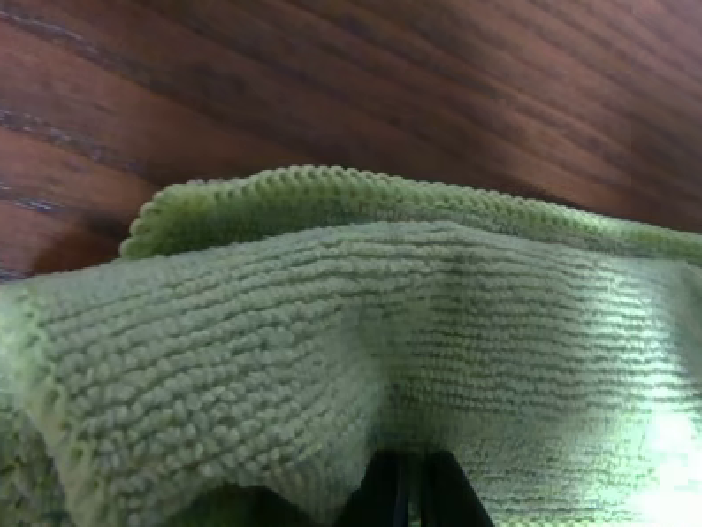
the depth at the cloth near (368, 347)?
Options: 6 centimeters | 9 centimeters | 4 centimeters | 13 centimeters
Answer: 9 centimeters
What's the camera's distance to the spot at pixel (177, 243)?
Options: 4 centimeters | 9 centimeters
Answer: 9 centimeters
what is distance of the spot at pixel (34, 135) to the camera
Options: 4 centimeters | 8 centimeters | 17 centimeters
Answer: 8 centimeters
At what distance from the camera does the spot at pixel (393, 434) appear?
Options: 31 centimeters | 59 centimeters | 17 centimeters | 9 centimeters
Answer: 9 centimeters
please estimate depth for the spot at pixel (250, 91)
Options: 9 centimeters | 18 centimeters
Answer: 9 centimeters
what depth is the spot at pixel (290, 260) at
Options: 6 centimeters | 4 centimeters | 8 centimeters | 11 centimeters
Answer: 8 centimeters
